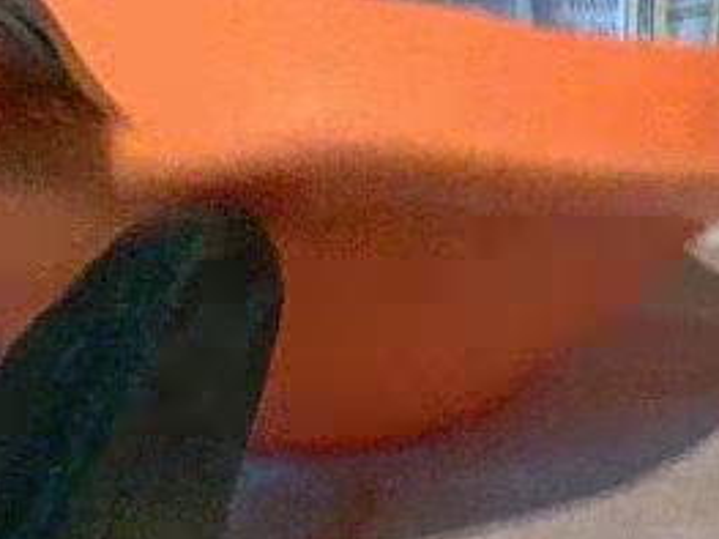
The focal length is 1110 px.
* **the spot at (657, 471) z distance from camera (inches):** 6.7
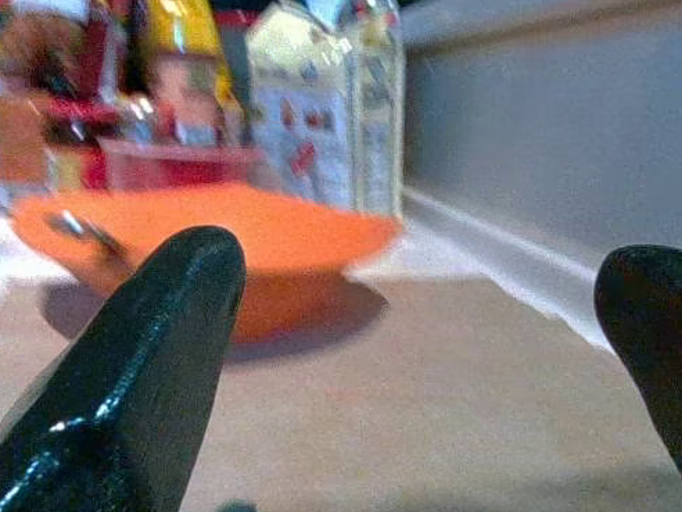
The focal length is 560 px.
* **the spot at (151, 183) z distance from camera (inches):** 16.7
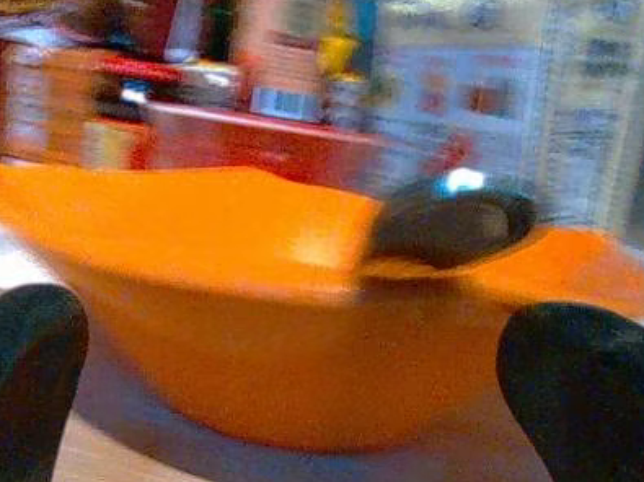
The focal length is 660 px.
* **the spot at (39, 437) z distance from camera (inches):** 3.1
